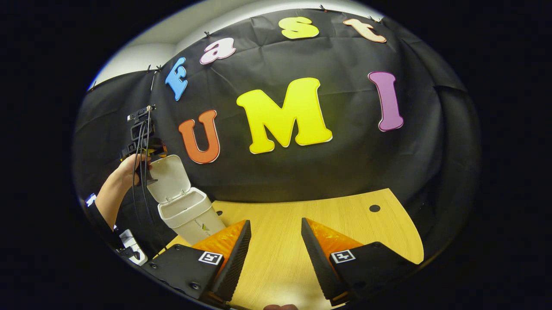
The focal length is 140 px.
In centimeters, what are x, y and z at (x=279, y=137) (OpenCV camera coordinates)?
(1.3, -10.3, 58.0)

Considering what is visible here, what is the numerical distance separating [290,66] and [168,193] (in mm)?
809

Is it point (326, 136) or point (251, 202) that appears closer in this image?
point (326, 136)

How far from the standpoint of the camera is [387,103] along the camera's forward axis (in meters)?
0.403

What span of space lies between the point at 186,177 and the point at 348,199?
2.606 feet

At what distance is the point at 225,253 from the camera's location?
0.253 feet

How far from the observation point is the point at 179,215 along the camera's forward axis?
30.2 cm

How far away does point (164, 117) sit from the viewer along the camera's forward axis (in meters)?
0.674

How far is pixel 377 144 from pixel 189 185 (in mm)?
857

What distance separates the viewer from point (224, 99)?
580 mm

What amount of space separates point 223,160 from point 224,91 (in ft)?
1.311

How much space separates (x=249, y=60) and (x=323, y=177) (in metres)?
0.730

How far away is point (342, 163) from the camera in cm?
56.4

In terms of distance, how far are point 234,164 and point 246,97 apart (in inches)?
14.76

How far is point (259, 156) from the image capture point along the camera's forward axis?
0.635 metres

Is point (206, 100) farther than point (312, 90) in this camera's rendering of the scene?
Yes

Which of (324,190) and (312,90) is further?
(324,190)

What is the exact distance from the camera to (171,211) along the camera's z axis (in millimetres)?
432

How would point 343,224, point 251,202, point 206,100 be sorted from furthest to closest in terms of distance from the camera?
point 251,202 → point 206,100 → point 343,224

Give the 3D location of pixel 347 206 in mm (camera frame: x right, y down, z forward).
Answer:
(348, 262, 578)

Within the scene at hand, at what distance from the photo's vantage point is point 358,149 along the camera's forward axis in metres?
0.519

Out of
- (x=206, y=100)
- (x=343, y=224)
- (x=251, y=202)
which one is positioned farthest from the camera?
(x=251, y=202)

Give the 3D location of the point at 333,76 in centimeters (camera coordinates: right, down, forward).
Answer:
(23.2, -38.4, 43.7)
